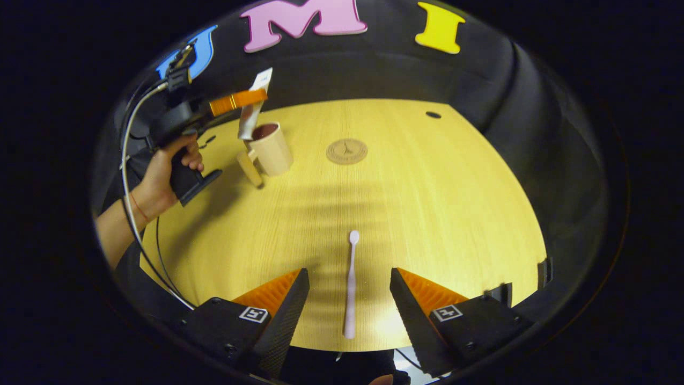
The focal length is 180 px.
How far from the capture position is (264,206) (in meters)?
0.29

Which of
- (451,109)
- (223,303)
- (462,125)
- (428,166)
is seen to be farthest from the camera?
(451,109)

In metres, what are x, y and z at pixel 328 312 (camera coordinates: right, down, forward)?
(-0.019, 0.178, 0.173)

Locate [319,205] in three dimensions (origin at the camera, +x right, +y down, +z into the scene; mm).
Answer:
(-37, 25, 283)

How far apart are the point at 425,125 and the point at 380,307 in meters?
0.50

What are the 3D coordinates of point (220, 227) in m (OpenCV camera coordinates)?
(-0.239, 0.077, 0.269)

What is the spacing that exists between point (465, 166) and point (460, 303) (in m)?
0.35

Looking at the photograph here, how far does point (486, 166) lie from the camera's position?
30.9 centimetres

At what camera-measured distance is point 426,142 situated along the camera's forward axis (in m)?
0.37

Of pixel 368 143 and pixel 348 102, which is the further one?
pixel 348 102

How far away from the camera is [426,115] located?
0.46 meters

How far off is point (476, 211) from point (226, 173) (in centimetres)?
56.4

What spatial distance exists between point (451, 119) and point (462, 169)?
285 millimetres

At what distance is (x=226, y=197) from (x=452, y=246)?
0.44 metres

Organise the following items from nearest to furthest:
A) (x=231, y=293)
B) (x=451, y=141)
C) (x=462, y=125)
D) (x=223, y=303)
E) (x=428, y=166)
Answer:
(x=223, y=303) < (x=231, y=293) < (x=428, y=166) < (x=451, y=141) < (x=462, y=125)

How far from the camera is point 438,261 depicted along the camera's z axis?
0.664ft

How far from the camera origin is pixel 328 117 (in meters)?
0.47

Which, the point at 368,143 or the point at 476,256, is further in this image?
the point at 368,143

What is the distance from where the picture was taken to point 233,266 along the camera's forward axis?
0.719 ft

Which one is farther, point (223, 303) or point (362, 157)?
point (362, 157)

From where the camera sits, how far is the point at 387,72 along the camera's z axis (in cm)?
42.2

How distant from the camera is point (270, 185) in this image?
1.059 feet

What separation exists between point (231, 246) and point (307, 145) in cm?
29.7
